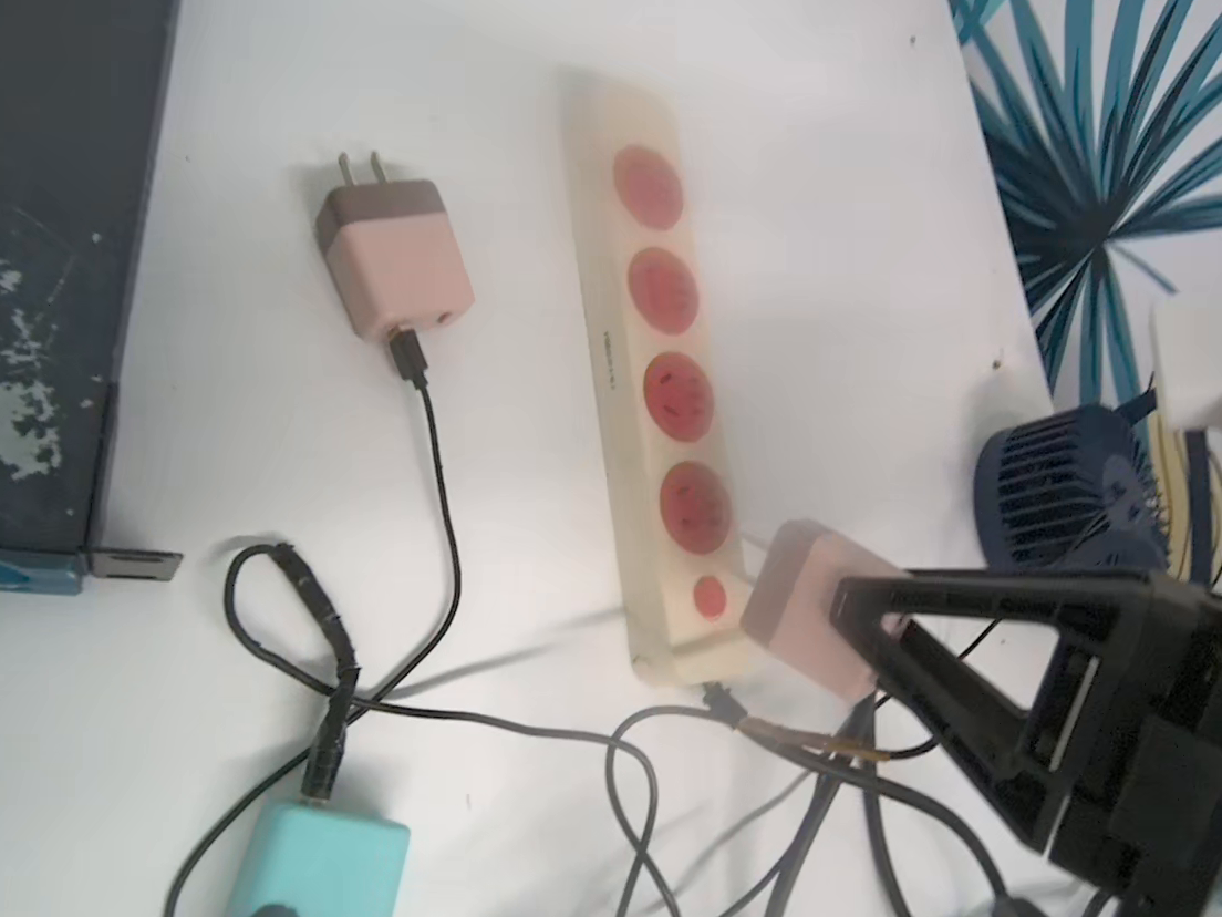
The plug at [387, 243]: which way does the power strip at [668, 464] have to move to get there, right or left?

left

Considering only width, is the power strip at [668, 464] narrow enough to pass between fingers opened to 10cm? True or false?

true

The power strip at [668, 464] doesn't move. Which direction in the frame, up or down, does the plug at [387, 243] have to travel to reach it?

down

